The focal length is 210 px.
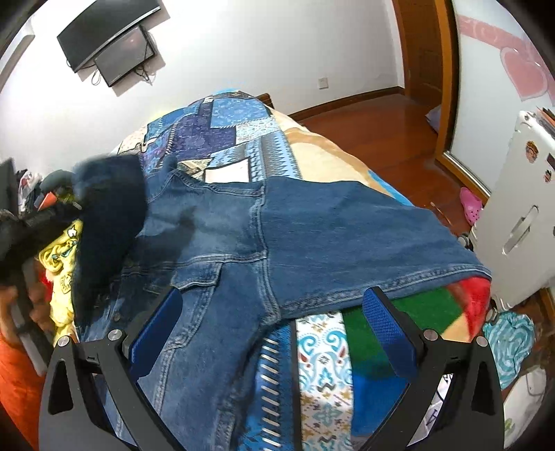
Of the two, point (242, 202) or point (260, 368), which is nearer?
point (260, 368)

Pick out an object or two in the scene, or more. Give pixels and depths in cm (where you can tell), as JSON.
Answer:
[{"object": "wall-mounted screen", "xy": [111, 45]}, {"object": "wooden floor", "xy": [381, 125], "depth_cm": 125.3}, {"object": "dark blurred mass", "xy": [107, 215]}, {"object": "patchwork bed cover", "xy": [229, 128], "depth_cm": 61.0}, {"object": "blue denim jacket", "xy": [263, 239], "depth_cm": 26.7}, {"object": "white cabinet", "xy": [513, 229]}]

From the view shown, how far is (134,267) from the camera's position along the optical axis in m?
0.314

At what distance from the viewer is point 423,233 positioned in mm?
218

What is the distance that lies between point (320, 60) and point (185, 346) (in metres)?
1.839

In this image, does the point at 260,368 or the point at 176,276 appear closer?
the point at 260,368

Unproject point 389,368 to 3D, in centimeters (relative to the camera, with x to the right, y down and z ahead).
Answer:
(10.4, 12.1, 13.6)

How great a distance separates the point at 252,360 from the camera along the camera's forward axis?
16.1 cm

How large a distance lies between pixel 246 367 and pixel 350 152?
1.263m

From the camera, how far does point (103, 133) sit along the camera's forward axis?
1.141 meters

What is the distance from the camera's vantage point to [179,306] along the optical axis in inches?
3.81

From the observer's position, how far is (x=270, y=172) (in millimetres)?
352

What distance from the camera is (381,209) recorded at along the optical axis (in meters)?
0.244

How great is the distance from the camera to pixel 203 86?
1.213 m

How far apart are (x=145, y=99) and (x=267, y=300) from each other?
63.69 inches

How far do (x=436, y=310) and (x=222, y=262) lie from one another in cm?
26.1

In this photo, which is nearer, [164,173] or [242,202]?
[242,202]

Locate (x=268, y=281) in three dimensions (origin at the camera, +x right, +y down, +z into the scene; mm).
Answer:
(-2, 56, 225)
